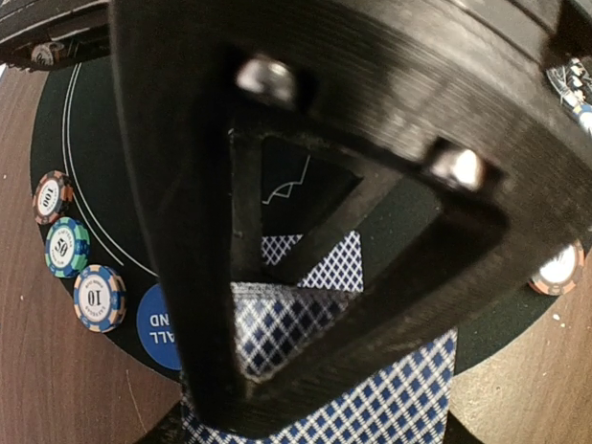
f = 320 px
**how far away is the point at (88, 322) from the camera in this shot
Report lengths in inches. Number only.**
6

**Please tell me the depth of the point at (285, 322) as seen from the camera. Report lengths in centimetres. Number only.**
7

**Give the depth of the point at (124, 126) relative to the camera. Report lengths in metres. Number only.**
0.03

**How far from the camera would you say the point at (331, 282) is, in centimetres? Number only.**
15

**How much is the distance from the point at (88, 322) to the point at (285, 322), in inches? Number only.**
6

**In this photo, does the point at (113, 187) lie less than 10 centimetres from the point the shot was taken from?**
No.

